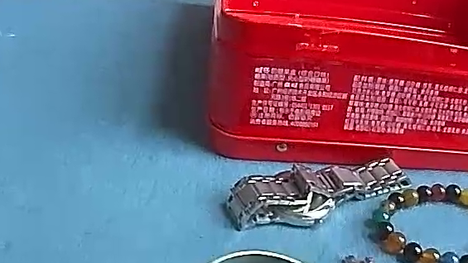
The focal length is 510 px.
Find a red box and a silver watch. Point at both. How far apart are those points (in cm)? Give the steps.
Red box: pixel (342, 56), depth ≈ 20.9 cm
Silver watch: pixel (301, 194), depth ≈ 20.8 cm
Difference across the image ≈ 6.1 cm
Depth difference = 20.9 - 20.8 = 0.1 cm
Straight-line distance = √(difference across the image² + depth difference²) = √(6.1² + 0.1²) = 6.1 cm
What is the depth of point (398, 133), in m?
0.24
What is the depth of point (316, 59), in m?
0.21
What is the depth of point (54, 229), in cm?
18.5
